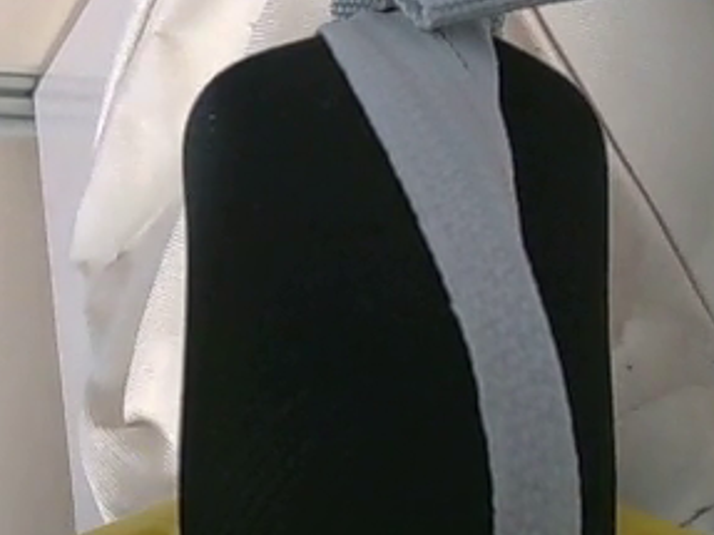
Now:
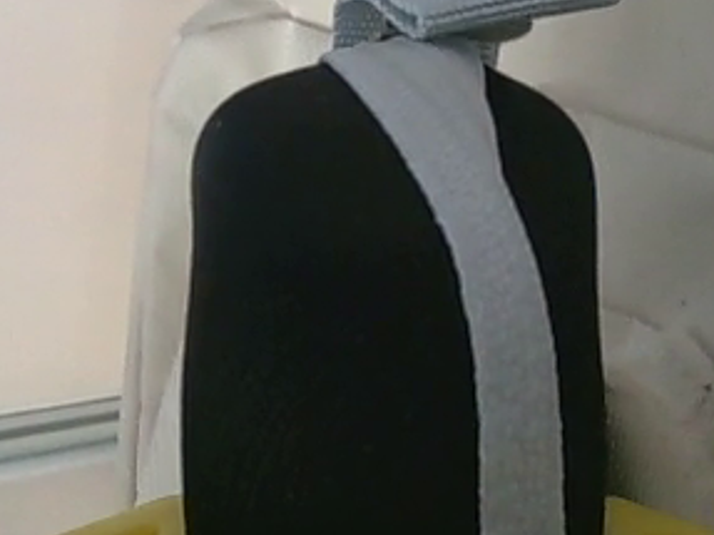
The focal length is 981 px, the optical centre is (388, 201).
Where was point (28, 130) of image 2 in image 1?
out of view
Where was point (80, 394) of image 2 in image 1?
out of view
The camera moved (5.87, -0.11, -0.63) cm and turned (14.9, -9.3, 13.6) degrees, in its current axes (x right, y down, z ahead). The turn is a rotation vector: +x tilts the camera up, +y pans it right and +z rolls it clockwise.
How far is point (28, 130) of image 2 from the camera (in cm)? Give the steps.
In image 1: out of view, so can't triangulate
Estimated depth: about 51.4 cm
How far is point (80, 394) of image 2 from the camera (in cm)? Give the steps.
In image 1: out of view, so can't triangulate
Estimated depth: about 74.8 cm
